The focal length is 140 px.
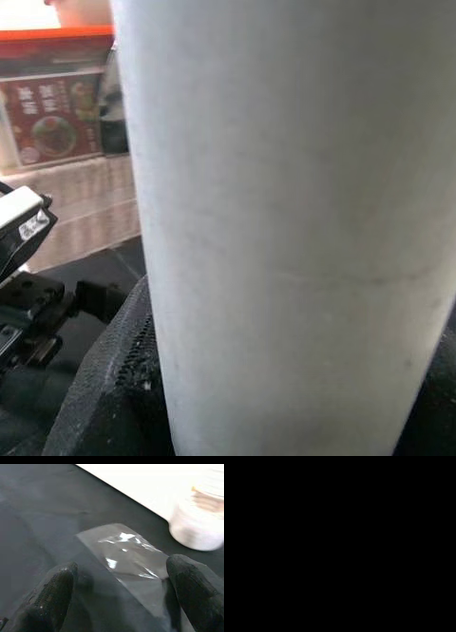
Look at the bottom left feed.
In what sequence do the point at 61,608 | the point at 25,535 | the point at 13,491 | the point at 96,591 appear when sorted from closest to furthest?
the point at 61,608
the point at 96,591
the point at 25,535
the point at 13,491

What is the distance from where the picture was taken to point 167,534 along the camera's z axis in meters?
0.154

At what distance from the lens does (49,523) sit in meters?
0.157

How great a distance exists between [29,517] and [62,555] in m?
0.076

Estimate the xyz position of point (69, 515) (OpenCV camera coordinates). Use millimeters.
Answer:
(-53, -38, 169)

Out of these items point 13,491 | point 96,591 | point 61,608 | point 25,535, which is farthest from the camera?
point 13,491

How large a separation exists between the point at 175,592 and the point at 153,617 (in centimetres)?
2.7

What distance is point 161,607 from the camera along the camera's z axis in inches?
3.80

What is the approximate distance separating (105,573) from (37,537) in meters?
0.082

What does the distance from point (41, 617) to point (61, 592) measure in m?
0.016

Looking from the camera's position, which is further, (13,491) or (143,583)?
(13,491)

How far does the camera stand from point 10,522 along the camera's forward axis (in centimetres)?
15.6

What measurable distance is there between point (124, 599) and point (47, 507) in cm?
15.1

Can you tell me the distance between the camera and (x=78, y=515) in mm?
170

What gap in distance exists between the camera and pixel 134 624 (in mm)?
91

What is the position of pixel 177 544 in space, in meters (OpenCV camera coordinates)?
(0.064, -0.003, 0.145)

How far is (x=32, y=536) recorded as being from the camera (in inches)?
5.60

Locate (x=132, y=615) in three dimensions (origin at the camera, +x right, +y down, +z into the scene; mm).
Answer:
(11, 44, 91)

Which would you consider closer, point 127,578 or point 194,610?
point 194,610

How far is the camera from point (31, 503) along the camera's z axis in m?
0.184

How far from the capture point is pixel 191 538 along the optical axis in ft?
0.447

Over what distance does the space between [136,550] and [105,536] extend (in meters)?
0.035

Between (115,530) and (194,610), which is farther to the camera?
(115,530)
